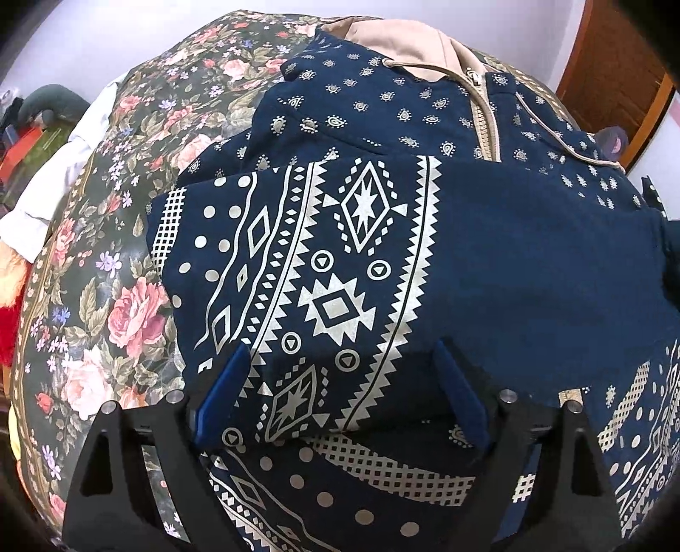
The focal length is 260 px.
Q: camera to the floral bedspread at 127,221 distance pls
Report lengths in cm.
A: 16.9 cm
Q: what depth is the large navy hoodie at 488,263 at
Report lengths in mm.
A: 116 mm
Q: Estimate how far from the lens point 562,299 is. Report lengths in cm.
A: 9.7 cm
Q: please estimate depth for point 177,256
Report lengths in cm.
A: 13.9 cm
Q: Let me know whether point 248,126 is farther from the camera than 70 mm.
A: yes
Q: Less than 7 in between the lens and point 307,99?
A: yes
